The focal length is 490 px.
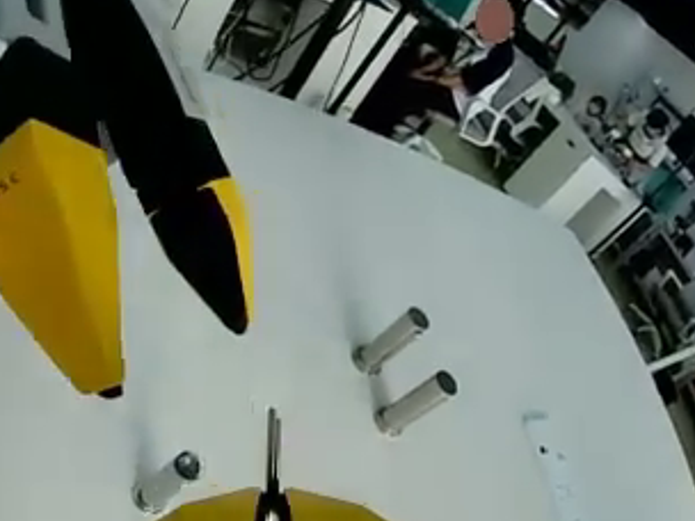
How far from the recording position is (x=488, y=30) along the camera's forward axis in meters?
2.016

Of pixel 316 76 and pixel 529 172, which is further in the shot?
pixel 529 172

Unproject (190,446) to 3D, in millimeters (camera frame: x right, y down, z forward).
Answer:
(-85, 106, 249)

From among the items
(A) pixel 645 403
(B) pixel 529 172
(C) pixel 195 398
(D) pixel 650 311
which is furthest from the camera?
(D) pixel 650 311

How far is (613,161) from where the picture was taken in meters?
3.793

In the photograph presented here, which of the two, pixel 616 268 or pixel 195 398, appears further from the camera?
pixel 616 268

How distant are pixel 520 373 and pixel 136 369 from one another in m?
0.418

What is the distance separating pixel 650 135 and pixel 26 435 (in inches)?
181.38

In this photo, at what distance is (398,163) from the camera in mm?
690

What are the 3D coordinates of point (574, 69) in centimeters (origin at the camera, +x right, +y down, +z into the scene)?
(283.6, -225.4, 508.0)

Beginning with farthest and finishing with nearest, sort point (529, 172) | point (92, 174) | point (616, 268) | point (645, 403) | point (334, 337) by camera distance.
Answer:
1. point (616, 268)
2. point (529, 172)
3. point (645, 403)
4. point (334, 337)
5. point (92, 174)

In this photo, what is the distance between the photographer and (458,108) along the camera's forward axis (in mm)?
2396

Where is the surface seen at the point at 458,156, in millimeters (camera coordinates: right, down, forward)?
(797, -723, 3311)

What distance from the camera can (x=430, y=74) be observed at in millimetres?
2325

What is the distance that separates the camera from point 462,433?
39.6 centimetres

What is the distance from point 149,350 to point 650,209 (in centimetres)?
418.6

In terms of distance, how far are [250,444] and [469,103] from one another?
7.853 feet

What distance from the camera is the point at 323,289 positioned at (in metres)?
0.409

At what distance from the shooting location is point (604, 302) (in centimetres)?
92.3

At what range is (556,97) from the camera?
341.4 centimetres

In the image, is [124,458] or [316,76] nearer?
[124,458]

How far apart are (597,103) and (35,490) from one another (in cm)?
570.3

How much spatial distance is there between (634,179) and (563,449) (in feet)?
12.989
